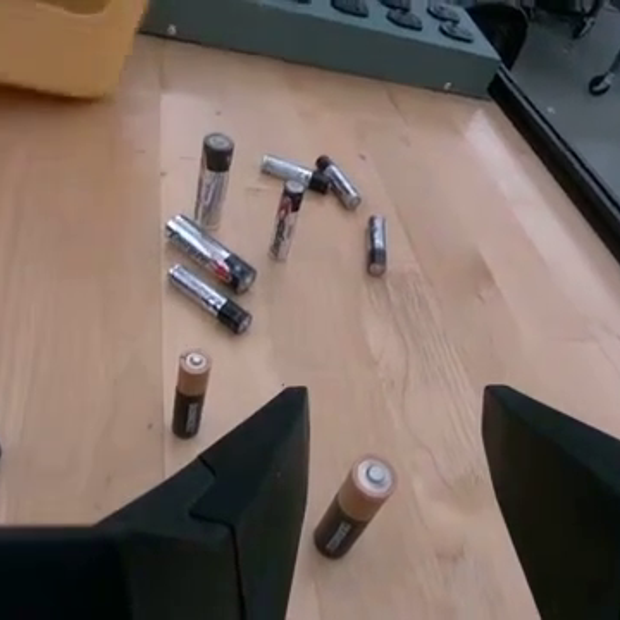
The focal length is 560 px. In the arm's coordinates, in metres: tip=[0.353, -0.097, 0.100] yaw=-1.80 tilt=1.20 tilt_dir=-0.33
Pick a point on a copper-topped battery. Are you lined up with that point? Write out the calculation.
Copper-topped battery: pixel (353, 505)
Where the gripper would land, going straight down: (286, 605)
Offset right in the image ~ 0.012 m
Offset up in the image ~ 0.016 m
Image right, in the arm's axes = (cos(yaw), sin(yaw)) = (cos(-1.80), sin(-1.80)) = (-0.227, -0.974)
Image up, in the arm's axes = (-sin(yaw), cos(yaw)) = (0.974, -0.227)
Move = offset right * image right + offset up * image up = 0.012 * (-0.227, -0.974) + 0.016 * (0.974, -0.227) = (0.013, -0.015) m
New position = tip + move = (0.353, -0.097) + (0.013, -0.015) = (0.366, -0.112) m
Length of the move = sqrt(0.013**2 + (-0.015)**2) = 0.01985 m
Lined up (within 0.02 m)? 0.01985 < 0.02, so yes
